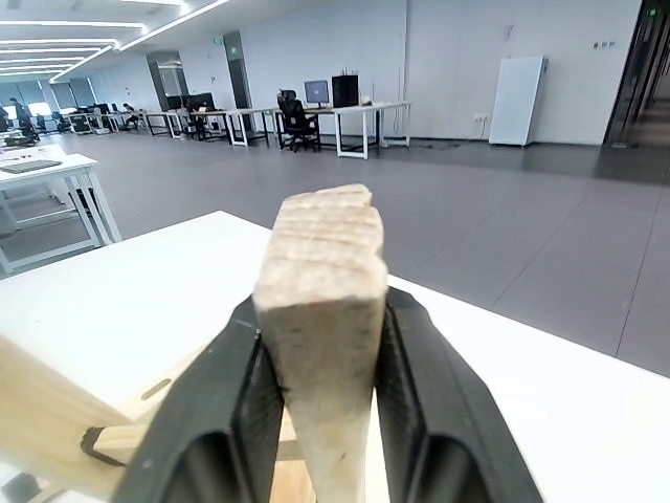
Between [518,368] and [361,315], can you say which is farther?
[518,368]

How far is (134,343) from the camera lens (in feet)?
1.351

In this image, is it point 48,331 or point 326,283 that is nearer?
point 326,283

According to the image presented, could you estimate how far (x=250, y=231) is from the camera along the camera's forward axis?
0.728m

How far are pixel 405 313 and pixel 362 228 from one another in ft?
0.075

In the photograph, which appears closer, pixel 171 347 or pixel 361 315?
pixel 361 315

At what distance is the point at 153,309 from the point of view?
0.475m

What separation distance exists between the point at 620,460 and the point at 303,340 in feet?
1.056

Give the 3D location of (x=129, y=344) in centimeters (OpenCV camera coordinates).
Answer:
(-26.4, 9.7, 41.0)

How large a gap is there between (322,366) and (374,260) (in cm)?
2.7

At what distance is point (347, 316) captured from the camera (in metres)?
0.063

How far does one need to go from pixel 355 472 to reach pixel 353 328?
61mm

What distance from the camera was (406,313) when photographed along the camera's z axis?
2.97 inches

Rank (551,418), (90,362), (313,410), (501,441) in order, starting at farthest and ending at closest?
(90,362) > (551,418) > (313,410) > (501,441)

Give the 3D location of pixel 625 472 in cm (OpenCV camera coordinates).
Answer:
(22.3, 15.5, 23.8)

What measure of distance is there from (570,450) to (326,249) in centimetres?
30.7

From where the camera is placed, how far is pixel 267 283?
6.7 cm

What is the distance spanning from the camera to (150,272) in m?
0.578

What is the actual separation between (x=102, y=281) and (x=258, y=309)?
63.4 centimetres

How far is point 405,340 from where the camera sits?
68mm

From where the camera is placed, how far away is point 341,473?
0.321 ft

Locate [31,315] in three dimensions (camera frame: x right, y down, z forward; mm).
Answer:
(-460, 71, 480)

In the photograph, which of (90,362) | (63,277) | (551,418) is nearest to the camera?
(551,418)
